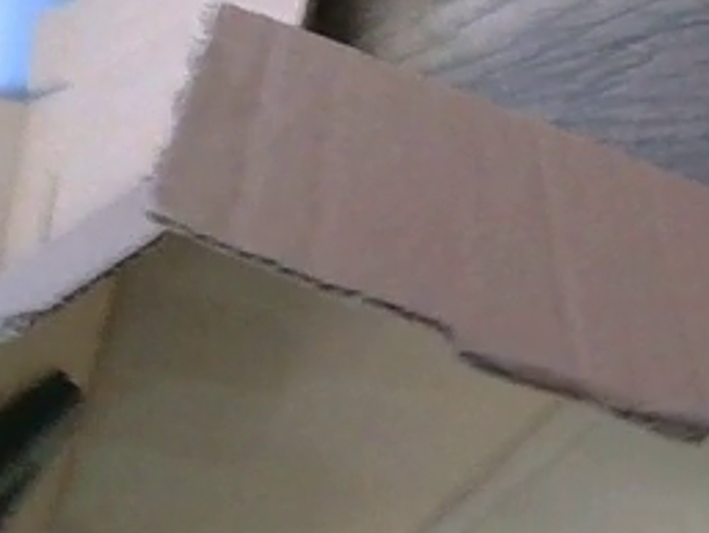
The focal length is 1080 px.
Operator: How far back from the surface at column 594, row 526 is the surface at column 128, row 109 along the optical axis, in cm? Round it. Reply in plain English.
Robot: Just about 40 centimeters.
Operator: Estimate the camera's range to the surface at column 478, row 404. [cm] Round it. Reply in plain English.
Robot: Close to 24 centimeters.
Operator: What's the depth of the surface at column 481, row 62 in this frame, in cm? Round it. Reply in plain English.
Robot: Roughly 36 centimeters.
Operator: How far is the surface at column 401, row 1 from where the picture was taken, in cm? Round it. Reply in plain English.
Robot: It's 41 centimeters away.
